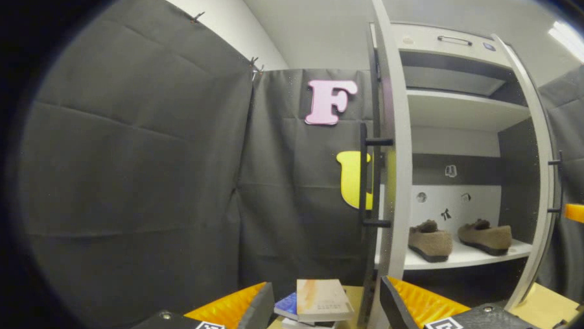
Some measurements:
> Checking: how far is point (x=255, y=126) from my camera right now?
[A] 2.7 ft
[B] 1.7 ft
[C] 6.9 ft
[D] 4.3 ft
D
> Checking: how far is point (x=240, y=139) from my camera right now?
[A] 4.2 ft
[B] 2.4 ft
[C] 7.4 ft
[D] 13.0 ft
A
> Checking: how far is point (x=416, y=37) from my camera right now?
[A] 2.1 ft
[B] 1.0 ft
[C] 1.5 ft
C
> Checking: how far is point (x=274, y=156) from my camera right now?
[A] 2.0 ft
[B] 8.1 ft
[C] 1.0 ft
[D] 4.0 ft
D
> Checking: how far is point (x=209, y=126) from my camera right now?
[A] 0.5 ft
[B] 1.0 ft
[C] 1.8 ft
[D] 3.5 ft
D
> Checking: how far is point (x=247, y=239) from my camera right now?
[A] 6.7 ft
[B] 2.3 ft
[C] 3.9 ft
C
> Quick one: depth of point (x=314, y=106)?
[A] 0.7 ft
[B] 2.3 ft
[C] 1.3 ft
[D] 4.1 ft
D
